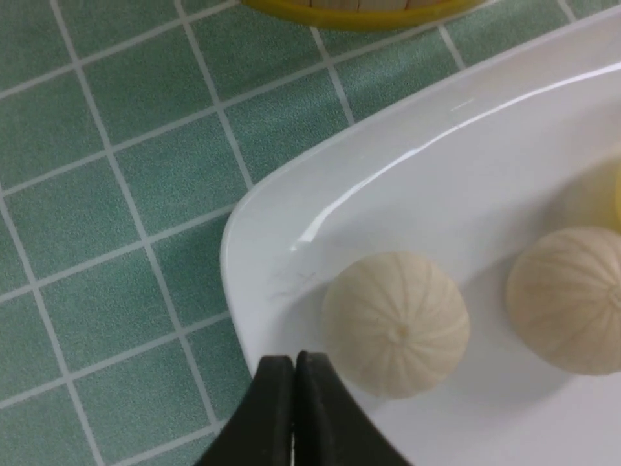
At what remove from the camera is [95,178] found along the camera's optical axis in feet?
0.78

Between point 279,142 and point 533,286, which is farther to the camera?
point 279,142

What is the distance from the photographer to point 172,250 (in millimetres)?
235

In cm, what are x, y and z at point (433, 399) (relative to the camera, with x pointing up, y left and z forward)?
(-6.4, -4.7, 22.7)

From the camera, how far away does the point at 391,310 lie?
192mm

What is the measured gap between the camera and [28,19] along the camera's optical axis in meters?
0.24

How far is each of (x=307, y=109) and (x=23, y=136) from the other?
11.8cm

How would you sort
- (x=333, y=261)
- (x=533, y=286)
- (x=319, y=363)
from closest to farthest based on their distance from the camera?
(x=319, y=363) < (x=533, y=286) < (x=333, y=261)

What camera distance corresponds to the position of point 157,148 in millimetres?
237

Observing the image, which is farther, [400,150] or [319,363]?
[400,150]

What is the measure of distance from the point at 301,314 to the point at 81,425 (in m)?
0.10

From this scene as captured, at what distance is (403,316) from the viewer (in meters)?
0.19

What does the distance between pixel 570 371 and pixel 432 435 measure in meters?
0.06

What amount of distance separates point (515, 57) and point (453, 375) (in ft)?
0.40

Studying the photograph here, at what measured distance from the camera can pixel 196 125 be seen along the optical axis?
238 millimetres

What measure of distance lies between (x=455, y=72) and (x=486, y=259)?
0.08 m

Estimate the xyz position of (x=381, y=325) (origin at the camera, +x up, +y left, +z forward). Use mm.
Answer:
(-30, -23, 191)

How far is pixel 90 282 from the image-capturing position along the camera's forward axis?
0.768 ft

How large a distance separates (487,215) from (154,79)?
144 mm

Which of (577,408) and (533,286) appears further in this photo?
(577,408)

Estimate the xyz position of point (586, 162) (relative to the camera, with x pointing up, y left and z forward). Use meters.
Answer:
(0.027, -0.105, 0.232)

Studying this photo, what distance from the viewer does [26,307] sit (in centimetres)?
23.3

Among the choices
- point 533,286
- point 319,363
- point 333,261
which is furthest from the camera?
point 333,261
